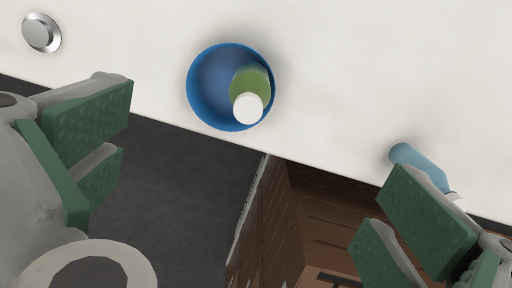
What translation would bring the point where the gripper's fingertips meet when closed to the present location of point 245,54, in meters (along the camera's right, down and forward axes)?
(-0.015, -0.148, 0.312)

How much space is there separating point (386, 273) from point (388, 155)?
16.96 inches

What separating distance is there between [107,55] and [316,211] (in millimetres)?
524

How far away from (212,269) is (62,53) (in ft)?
4.83

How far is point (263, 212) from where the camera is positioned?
979 millimetres

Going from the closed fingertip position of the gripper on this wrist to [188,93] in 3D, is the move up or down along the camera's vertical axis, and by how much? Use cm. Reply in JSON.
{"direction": "up", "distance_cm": 8.5}

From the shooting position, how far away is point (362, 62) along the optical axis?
1.469 ft

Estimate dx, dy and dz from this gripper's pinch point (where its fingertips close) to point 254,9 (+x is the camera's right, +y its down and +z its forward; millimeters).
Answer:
(-1, -207, 292)

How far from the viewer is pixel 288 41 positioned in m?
0.44

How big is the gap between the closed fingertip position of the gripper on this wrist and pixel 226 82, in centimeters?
34.9

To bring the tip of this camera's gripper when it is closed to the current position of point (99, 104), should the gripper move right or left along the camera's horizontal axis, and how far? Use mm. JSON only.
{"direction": "left", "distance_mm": 47}

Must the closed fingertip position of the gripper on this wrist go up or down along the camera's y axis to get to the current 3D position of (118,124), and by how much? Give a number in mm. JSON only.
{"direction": "up", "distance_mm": 21}

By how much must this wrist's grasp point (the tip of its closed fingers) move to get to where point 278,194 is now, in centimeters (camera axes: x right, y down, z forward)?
(6.7, 13.4, 72.2)

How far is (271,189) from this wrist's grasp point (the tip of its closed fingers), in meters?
0.85

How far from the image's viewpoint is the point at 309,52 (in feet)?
1.45

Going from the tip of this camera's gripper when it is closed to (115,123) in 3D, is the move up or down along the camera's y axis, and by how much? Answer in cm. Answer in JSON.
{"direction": "up", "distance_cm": 2.1}

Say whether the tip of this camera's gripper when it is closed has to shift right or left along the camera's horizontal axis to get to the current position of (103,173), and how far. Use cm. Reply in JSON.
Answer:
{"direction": "left", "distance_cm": 5.6}

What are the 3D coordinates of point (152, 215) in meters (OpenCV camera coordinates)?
(-0.534, 0.369, 1.506)

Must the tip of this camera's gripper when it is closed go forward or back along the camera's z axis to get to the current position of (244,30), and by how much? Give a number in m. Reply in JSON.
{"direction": "forward", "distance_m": 0.303}

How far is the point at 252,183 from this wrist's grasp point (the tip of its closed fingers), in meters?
1.23
